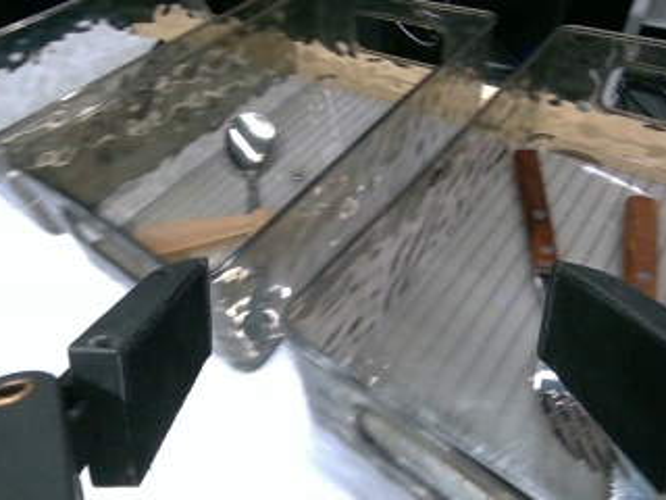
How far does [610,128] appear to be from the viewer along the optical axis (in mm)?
289

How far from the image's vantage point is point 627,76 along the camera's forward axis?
27.0cm

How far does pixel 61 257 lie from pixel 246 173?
0.132 m

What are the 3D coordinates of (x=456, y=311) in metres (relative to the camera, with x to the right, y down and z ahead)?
(0.063, 0.031, 0.230)

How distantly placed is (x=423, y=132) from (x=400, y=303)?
103 millimetres

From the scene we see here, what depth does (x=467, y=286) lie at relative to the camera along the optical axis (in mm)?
240

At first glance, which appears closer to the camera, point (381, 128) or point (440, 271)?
point (381, 128)

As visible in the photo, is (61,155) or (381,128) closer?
(381,128)

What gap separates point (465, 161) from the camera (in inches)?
9.09

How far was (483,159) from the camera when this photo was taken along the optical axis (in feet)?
0.841

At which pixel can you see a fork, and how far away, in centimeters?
(573, 423), 18.7 centimeters

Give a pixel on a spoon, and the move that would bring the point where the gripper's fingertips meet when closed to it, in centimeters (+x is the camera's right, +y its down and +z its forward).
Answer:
(248, 138), offset (-6.7, -8.5, 20.5)

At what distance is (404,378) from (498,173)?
15.4cm

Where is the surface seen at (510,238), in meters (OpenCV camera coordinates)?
(0.102, -0.006, 0.259)

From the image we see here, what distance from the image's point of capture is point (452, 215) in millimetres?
255

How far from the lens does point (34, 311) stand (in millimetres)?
260

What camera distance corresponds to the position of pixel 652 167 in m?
0.284

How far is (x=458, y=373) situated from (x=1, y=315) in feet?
0.845

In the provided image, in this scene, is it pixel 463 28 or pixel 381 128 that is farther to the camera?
pixel 463 28
